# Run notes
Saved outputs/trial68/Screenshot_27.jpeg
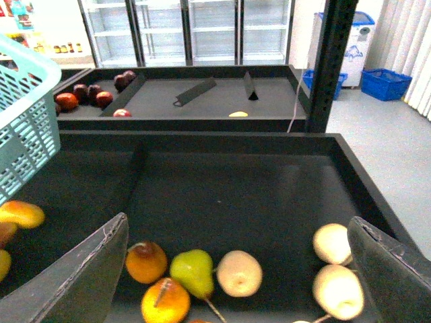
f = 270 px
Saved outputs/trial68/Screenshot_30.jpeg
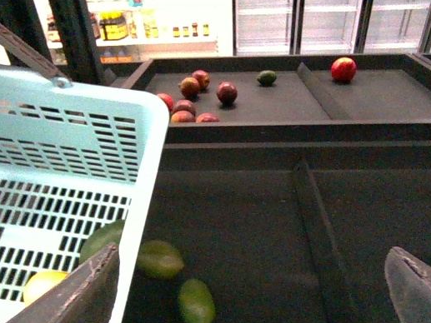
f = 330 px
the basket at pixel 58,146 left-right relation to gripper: left
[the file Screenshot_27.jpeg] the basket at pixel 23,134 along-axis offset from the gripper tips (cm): 27.0
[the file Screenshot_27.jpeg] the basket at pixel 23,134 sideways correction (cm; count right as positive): -28.0
